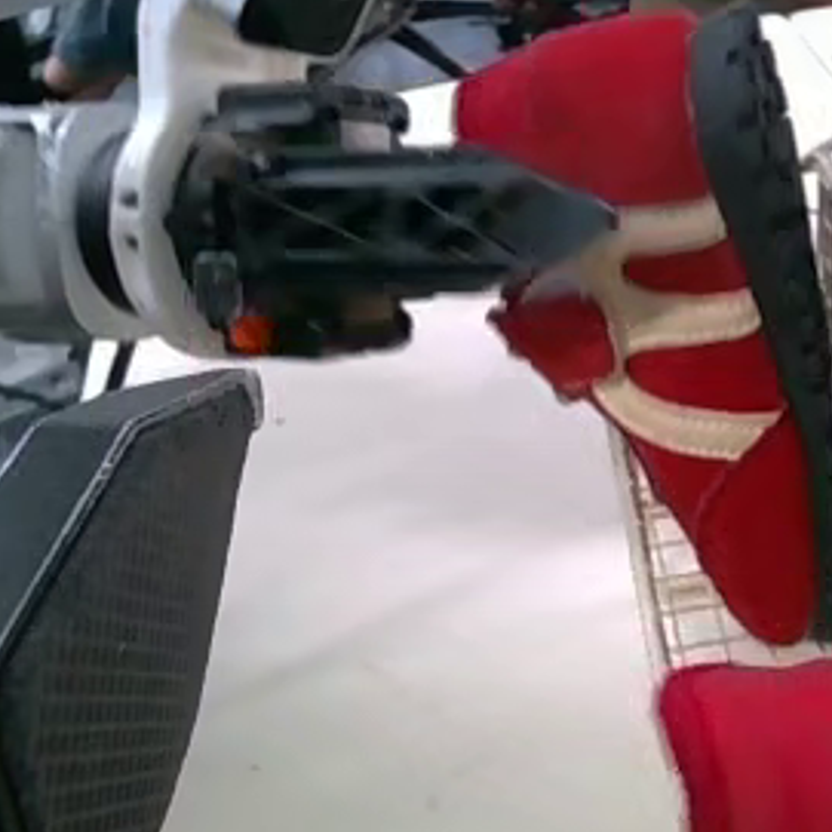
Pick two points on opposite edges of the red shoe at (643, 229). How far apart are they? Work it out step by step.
Physical size ≈ 13.7 cm
Endpoints: (603, 21), (713, 582)
Apparent size = √((713 − 603)² + (582 − 21)²) = 572 px
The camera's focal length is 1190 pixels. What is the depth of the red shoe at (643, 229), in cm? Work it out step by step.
Depth = focal length × physical size ÷ apparent size = 1190 × 13.7 ÷ 572 = 28.5 cm
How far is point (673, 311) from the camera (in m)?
0.26
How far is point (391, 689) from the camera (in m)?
0.35
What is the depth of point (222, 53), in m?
0.27
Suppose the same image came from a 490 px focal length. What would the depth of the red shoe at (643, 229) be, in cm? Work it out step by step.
Depth = focal length × physical size ÷ apparent size = 490 × 13.7 ÷ 572 = 11.7 cm
